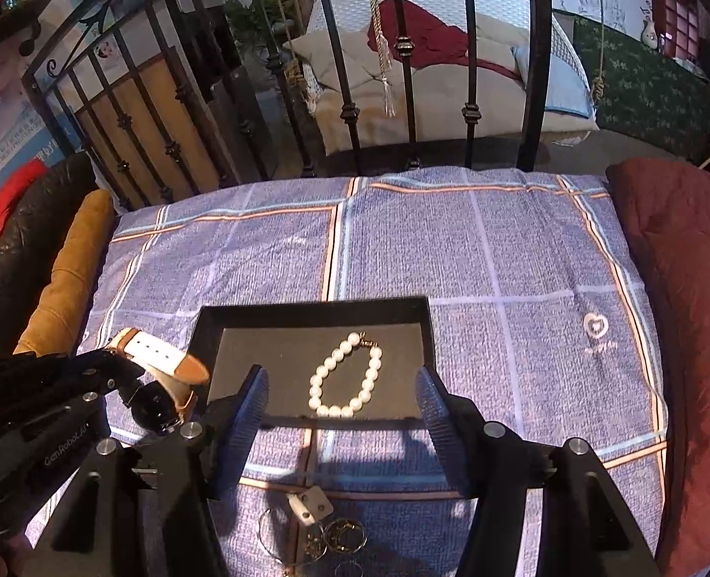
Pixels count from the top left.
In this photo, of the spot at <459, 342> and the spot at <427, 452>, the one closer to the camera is the spot at <427, 452>.
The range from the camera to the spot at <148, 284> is 34.1 cm.
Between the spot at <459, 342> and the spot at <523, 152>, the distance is 47.0 cm.
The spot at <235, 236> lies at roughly 36.6 cm from the camera.
